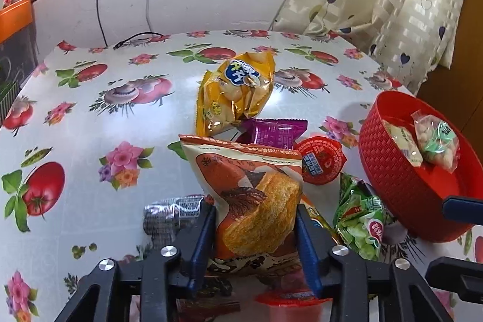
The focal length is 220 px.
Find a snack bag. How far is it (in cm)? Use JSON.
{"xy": [234, 93], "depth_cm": 20.2}
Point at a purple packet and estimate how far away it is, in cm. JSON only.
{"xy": [269, 132], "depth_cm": 18.3}
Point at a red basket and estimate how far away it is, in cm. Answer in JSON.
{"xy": [413, 192], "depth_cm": 14.9}
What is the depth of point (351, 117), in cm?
27.7
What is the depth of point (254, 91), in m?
0.197
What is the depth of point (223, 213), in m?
0.103
